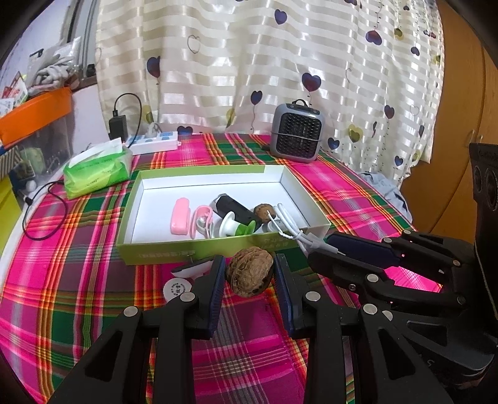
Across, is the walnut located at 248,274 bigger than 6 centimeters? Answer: No.
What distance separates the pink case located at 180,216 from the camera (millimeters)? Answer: 213 millimeters.
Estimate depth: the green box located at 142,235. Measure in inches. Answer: 8.1 inches.
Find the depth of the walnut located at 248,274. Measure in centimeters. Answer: 10.2 centimeters.
